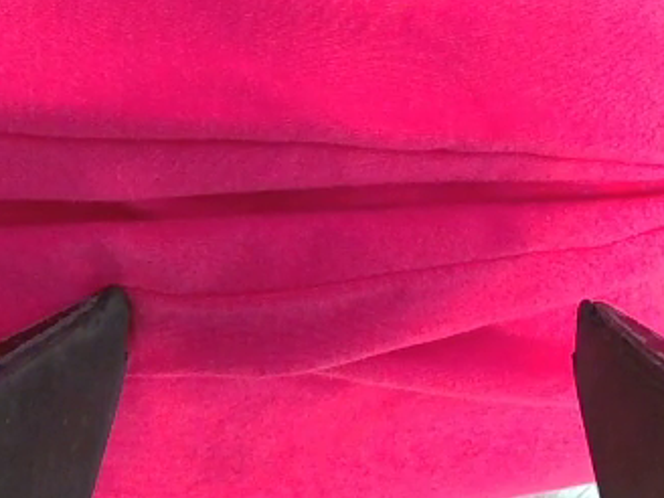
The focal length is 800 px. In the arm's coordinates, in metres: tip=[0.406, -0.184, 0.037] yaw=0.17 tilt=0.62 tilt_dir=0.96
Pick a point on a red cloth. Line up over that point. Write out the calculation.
Red cloth: at (371, 47)
Spot straight below the gripper: (317, 277)
Error right in the image ≈ 0.014 m
Error up in the image ≈ 0.044 m
Image right, in the arm's axes = (cos(yaw), sin(yaw)) = (cos(0.17), sin(0.17)) = (0.986, 0.169)
Image up, in the arm's axes = (-sin(yaw), cos(yaw)) = (-0.169, 0.986)
Move = error right · image right + error up · image up = 0.014 · (0.986, 0.169) + 0.044 · (-0.169, 0.986) = (0.006, 0.046) m
Target = tip + move = (0.406, -0.184) + (0.006, 0.046) = (0.412, -0.138) m
Distance to move = √(0.006² + 0.046²) = 0.046 m
Lined up already (within 0.02 m)? 0.046 ≥ 0.02, so no
